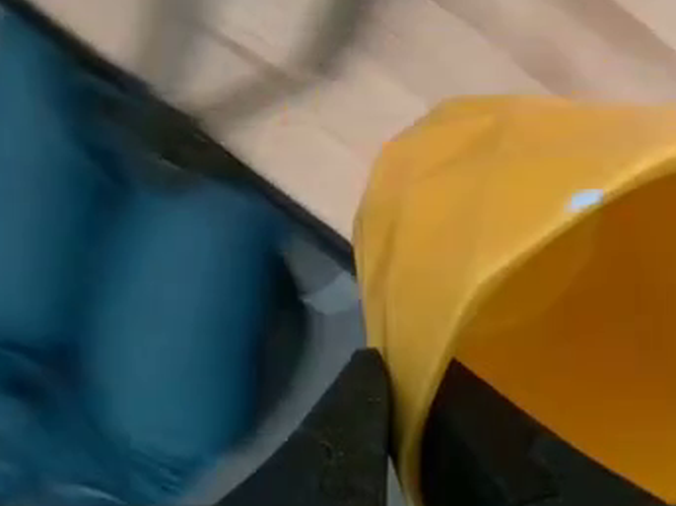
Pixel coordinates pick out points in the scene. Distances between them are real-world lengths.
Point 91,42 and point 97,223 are 9.3 inches apart.
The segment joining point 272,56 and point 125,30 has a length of 4.1 inches.
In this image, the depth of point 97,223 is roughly 24.5 inches.
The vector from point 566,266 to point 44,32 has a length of 15.9 inches.
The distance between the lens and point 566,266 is 6.5 inches.
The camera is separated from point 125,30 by 16.1 inches.
